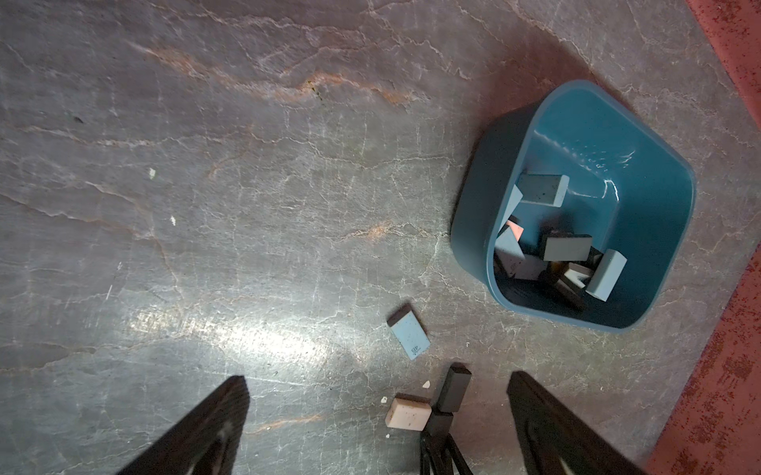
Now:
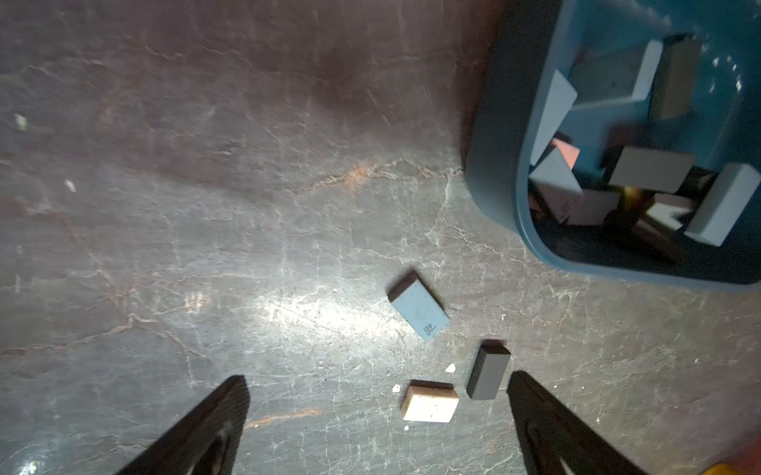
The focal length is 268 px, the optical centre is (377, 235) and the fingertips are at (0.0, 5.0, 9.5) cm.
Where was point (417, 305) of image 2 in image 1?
[408, 330]
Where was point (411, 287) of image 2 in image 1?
[406, 316]
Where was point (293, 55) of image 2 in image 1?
[347, 149]
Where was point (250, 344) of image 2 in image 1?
[278, 355]
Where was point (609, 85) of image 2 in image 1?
[541, 194]
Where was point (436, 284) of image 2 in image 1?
[422, 315]
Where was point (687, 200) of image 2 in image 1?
[588, 269]
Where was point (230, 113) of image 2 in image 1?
[298, 181]
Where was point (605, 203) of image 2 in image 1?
[539, 265]
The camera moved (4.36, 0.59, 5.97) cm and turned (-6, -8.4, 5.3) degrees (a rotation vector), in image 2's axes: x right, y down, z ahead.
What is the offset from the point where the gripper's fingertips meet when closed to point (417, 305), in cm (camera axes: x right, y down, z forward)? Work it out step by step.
Match in image 1: (408, 330)
Lens distortion: small
With the camera's turn undone = (408, 330) rotated by (6, 8.4, -5.3) degrees = (455, 297)
Parallax in x = 455 - 417 = 38 px
Pixels from centre = 455 - 377 = 78 px
Depth = (focal length × move right - pixels from centre × move ahead) / parallax = (268 × 4.36 - 78 × 5.97) / 38 = (1168.48 - 465.66) / 38 = 702.82 / 38 = 18.5 cm
Right of the camera ≈ 2.8 cm
Down from the camera ≈ 4.5 cm
Offset = (right, down, depth) - fingertips = (2.8, 4.5, 18.5) - (0.0, 5.0, 9.5) = (2.8, -0.5, 9.0) cm
Between the fingers? no
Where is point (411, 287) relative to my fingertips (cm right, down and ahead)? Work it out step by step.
Match in image 1: (406, 316)
Lens distortion: small
With the camera's turn undone = (406, 316) rotated by (6, 8.4, -5.3) degrees = (452, 283)
Parallax in x = 452 - 411 = 41 px
Pixels from centre = 452 - 377 = 75 px
Depth = (focal length × move right - pixels from centre × move ahead) / parallax = (268 × 4.36 - 75 × 5.97) / 41 = (1168.48 - 447.75) / 41 = 720.73 / 41 = 17.6 cm
Right of the camera ≈ 2.2 cm
Down from the camera ≈ 3.2 cm
Offset = (right, down, depth) - fingertips = (2.2, 3.2, 17.6) - (0.0, 5.0, 9.5) = (2.2, -1.8, 8.1) cm
Between the fingers? no
